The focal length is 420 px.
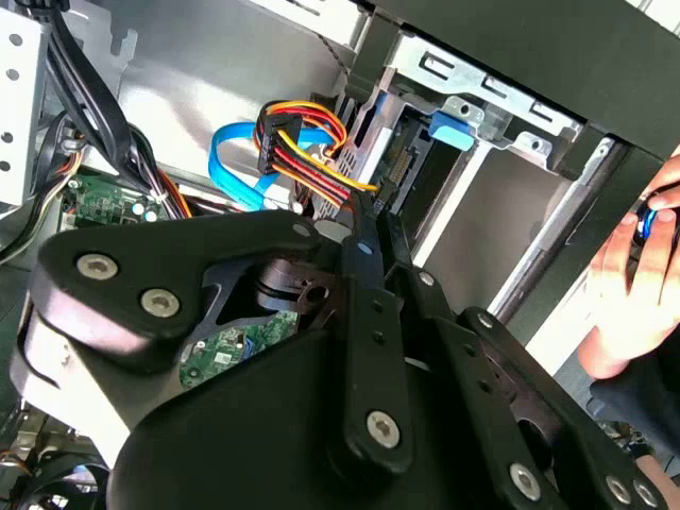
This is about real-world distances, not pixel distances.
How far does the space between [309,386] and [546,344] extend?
489mm

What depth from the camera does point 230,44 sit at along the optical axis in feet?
0.91

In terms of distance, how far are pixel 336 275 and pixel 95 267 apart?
59 mm

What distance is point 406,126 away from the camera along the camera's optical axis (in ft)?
0.60

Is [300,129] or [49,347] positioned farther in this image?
[300,129]

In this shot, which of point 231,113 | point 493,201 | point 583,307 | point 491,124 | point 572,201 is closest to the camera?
point 491,124

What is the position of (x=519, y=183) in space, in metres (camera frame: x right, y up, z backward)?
(0.099, 0.038, -0.231)

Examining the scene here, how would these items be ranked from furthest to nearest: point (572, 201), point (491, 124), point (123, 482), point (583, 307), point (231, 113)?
point (583, 307)
point (231, 113)
point (572, 201)
point (491, 124)
point (123, 482)

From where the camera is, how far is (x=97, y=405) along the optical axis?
0.07 m

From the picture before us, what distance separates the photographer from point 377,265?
0.398 ft

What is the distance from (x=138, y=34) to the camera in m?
0.27

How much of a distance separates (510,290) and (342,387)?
6.09 inches

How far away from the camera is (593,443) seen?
0.294ft

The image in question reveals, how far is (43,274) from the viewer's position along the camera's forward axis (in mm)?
67

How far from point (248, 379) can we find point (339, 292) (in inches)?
1.41

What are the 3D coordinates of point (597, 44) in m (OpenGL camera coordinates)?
(0.086, 0.069, -0.138)

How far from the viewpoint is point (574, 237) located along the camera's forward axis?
0.18 m

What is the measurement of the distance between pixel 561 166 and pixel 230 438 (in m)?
0.16

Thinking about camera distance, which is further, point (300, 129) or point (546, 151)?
point (300, 129)

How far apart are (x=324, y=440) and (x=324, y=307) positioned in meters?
0.04

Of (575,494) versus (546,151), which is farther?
(546,151)

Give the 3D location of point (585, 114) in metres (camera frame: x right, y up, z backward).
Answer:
(0.089, 0.050, -0.151)

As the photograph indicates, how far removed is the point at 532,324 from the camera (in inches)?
8.13
